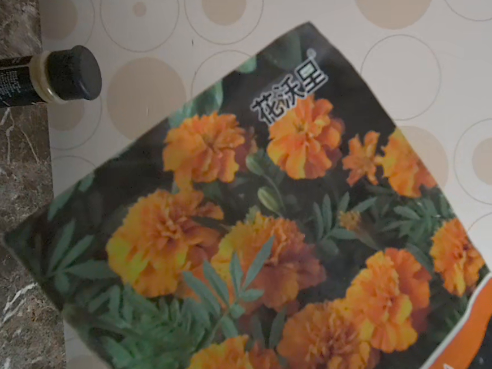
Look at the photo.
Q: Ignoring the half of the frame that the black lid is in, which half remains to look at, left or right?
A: Right.
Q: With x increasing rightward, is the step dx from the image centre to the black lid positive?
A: No.
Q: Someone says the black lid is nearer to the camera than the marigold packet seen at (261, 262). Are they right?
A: No.
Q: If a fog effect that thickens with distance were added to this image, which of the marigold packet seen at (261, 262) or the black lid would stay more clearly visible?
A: The marigold packet.
